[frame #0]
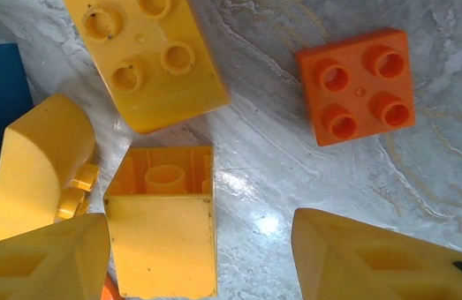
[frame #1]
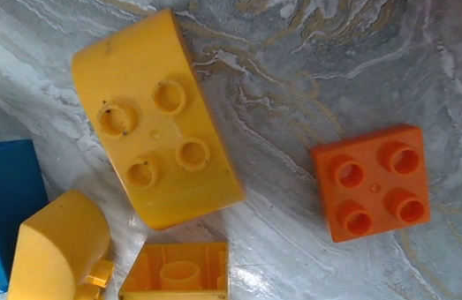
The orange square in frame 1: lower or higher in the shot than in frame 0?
lower
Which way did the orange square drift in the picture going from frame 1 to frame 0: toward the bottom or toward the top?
toward the top
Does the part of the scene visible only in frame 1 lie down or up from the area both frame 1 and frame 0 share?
up
